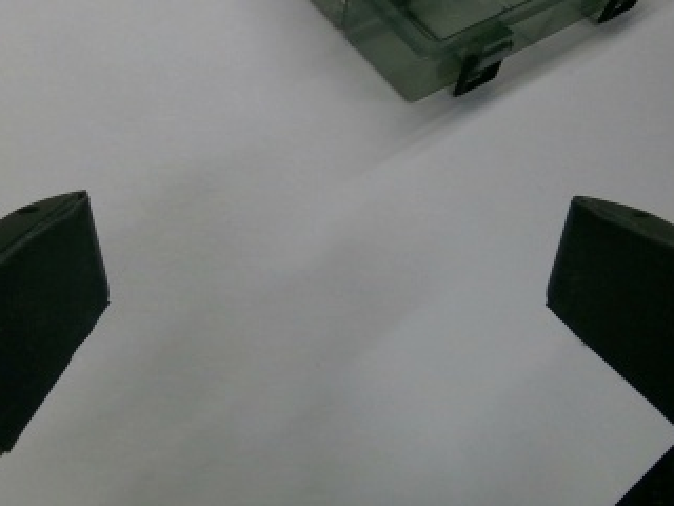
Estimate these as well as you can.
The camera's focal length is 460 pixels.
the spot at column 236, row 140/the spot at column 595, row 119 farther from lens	The spot at column 595, row 119
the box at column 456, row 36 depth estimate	8.5 inches
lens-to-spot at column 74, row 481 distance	5.9 inches
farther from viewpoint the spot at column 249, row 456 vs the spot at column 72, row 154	The spot at column 72, row 154
